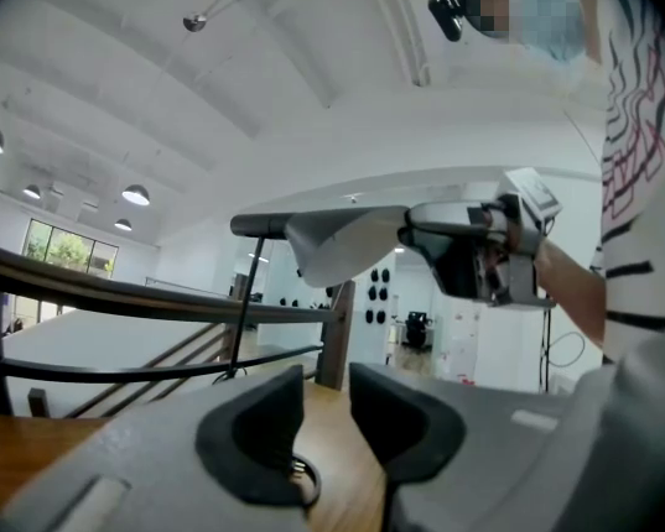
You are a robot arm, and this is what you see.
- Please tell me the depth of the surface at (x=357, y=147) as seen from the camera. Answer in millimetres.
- approximately 1793 millimetres
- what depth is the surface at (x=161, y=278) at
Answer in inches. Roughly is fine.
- approximately 166 inches
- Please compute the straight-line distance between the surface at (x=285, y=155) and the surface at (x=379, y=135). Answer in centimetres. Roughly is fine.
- approximately 130 centimetres
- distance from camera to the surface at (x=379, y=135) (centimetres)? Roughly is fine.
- approximately 171 centimetres
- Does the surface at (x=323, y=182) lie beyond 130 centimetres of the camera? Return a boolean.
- true
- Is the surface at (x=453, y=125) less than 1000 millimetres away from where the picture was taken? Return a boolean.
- false
